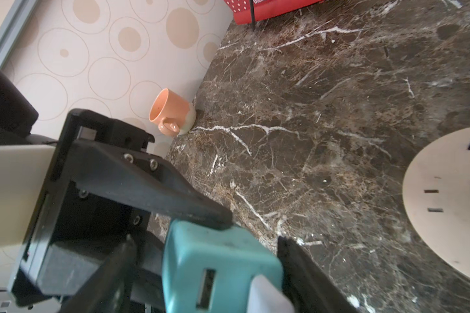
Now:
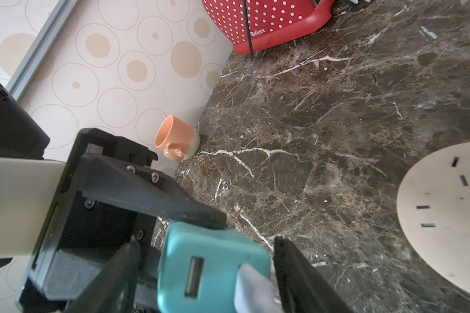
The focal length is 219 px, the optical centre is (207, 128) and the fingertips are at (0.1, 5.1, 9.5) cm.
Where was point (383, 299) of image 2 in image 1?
[378, 279]
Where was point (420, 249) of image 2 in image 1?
[424, 234]
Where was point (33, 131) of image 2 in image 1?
[20, 105]
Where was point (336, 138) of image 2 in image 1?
[339, 116]
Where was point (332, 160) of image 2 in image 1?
[334, 139]
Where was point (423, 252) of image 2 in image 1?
[427, 237]
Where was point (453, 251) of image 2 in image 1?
[460, 237]
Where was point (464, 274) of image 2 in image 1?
out of view
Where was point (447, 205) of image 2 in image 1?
[458, 190]
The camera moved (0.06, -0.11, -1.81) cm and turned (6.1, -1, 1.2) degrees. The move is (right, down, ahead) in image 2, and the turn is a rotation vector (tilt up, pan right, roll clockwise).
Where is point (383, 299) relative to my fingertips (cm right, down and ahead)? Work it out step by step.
Match in image 1: (378, 279)
Lens distortion: small
Corrected for the turn = (378, 279) rotated by (-6.1, 1, -1.2) degrees = (403, 315)
Disparity in x = 403 - 383 = 20 px
Pixels from centre = 403 - 207 = 196 px
Depth = (focal length × move right - pixels from centre × move ahead) / disparity = (219 × 0.06 - 196 × (-1.81)) / 20 = (13.14 - (-354.76)) / 20 = 367.9 / 20 = 18.4 cm
Right of the camera ≈ 14.9 cm
Down from the camera ≈ 13.5 cm
From the fingertips = (right, down, depth) - fingertips = (14.9, 13.5, 18.4) - (0.1, 5.1, 9.5) = (14.8, 8.4, 8.9) cm
Between the fingers? no
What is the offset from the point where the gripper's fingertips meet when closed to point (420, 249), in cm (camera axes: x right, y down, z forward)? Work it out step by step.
Match in image 1: (424, 234)
Lens distortion: small
Corrected for the turn = (424, 234) rotated by (-6.1, 1, -1.2) degrees = (448, 262)
Disparity in x = 448 - 420 = 28 px
Pixels from centre = 448 - 207 = 241 px
Depth = (focal length × move right - pixels from centre × move ahead) / disparity = (219 × 0.06 - 241 × (-1.81)) / 28 = (13.14 - (-436.21)) / 28 = 449.35 / 28 = 16.0 cm
Right of the camera ≈ 15.6 cm
Down from the camera ≈ 8.3 cm
From the fingertips = (right, down, depth) - fingertips = (15.6, 8.3, 16.0) - (0.1, 5.1, 9.5) = (15.5, 3.2, 6.5) cm
Between the fingers? no
